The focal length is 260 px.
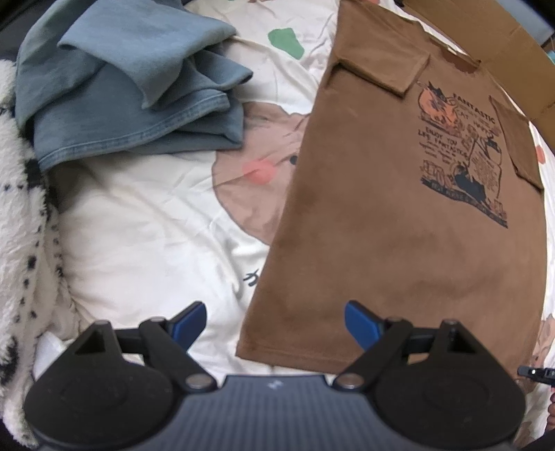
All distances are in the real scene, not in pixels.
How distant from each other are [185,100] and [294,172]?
0.138 metres

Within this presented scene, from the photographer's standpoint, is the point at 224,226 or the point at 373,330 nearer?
the point at 373,330

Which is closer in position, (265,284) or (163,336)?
(163,336)

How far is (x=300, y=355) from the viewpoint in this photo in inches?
9.62

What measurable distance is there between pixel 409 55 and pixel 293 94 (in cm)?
24.3

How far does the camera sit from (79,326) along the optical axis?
23.8cm

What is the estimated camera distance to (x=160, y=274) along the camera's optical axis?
0.799 feet

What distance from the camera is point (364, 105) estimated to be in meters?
0.285

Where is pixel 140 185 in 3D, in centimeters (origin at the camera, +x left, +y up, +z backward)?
(14.5, 6.8, -25.1)

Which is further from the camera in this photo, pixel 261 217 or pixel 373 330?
pixel 261 217

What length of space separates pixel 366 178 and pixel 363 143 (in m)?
0.046

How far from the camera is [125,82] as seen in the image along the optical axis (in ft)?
0.670

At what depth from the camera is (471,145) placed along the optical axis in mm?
294

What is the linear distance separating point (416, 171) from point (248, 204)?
0.695 ft

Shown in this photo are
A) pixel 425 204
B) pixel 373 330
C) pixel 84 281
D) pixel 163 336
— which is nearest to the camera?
pixel 163 336

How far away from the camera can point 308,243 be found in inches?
10.19

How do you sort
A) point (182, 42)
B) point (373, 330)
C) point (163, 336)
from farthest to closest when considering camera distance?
1. point (182, 42)
2. point (373, 330)
3. point (163, 336)

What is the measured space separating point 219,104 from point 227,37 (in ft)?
0.546

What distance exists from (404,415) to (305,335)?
0.688ft

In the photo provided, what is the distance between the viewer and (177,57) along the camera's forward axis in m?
0.174

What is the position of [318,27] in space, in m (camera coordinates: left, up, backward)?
(-0.072, 0.351, -0.296)

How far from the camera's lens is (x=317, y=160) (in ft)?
0.886

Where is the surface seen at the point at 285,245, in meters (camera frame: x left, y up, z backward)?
(-0.012, 0.002, -0.257)
